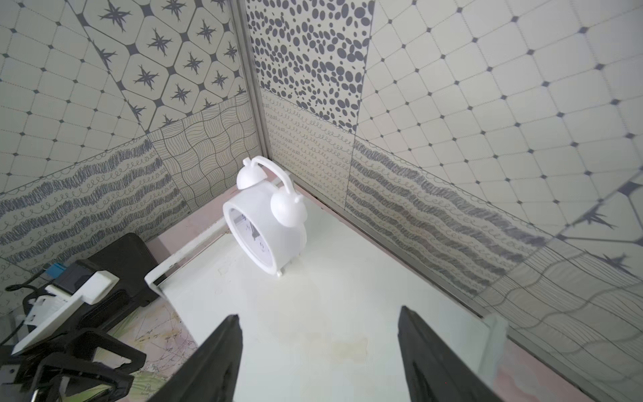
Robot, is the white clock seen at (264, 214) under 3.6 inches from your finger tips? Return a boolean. false
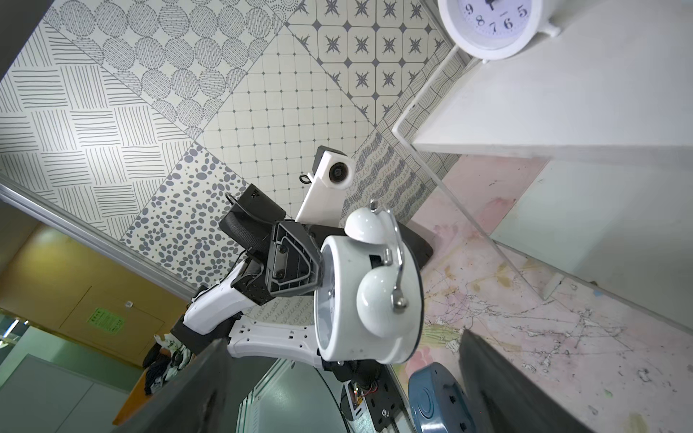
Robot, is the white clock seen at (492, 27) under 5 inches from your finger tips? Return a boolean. false
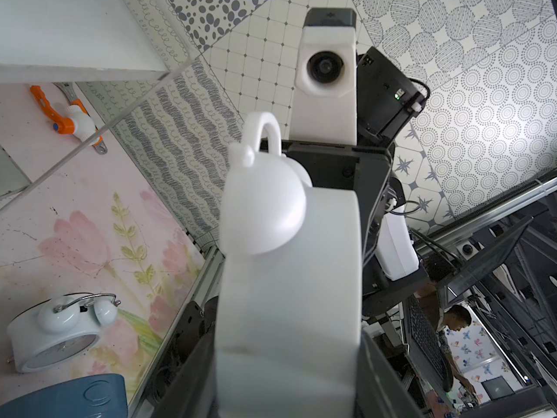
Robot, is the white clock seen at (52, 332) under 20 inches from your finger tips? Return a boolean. true
